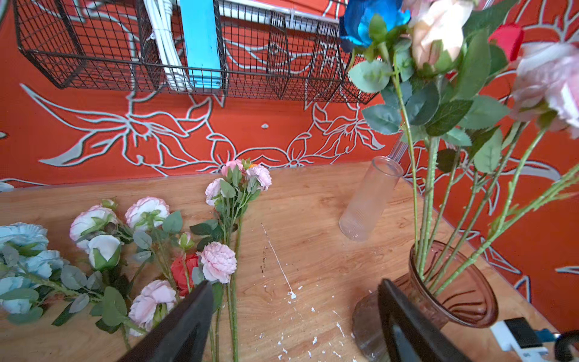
**Question:** Hand placement for shoving the pink bloom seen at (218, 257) away from the gripper: right or left side of it, from the camera's view?
[A] left [B] right
**Answer:** [B]

**Question:** From the camera's view, can you rule out the red rose seen at (191, 261) being to the left of the vase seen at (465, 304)?
[A] no [B] yes
**Answer:** [A]

**Question:** Would tapping the vase from the left move it closer to the middle of the image?
[A] yes [B] no
**Answer:** [B]

